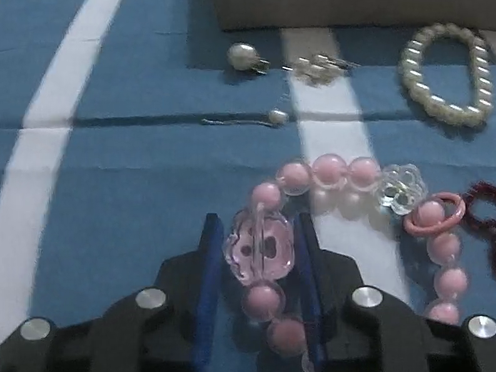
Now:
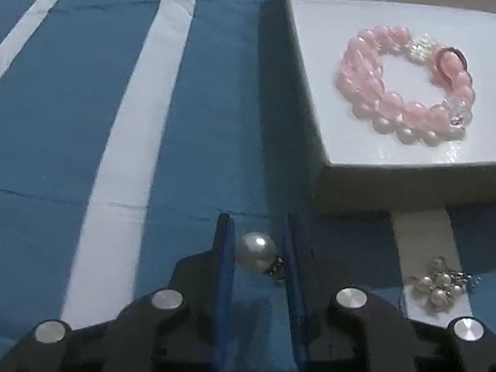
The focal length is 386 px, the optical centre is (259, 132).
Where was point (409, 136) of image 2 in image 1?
out of view
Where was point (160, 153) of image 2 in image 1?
[115, 12]
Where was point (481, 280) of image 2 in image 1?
[361, 67]
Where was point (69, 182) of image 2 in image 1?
[47, 36]
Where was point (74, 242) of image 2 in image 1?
[46, 65]
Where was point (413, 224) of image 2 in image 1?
[296, 34]
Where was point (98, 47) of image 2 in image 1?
out of view
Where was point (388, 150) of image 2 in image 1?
out of view
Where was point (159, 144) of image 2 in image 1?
[114, 7]
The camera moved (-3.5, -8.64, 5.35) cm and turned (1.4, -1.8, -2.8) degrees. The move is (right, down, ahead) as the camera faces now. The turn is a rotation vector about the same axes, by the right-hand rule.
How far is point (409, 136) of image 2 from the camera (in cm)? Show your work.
Same point in image 1: out of view, so can't triangulate
Estimated depth ~ 18.3 cm
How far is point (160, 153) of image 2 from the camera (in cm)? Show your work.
Same point in image 1: (115, 12)
Lens distortion: too large to triangulate
Estimated depth ~ 17.9 cm
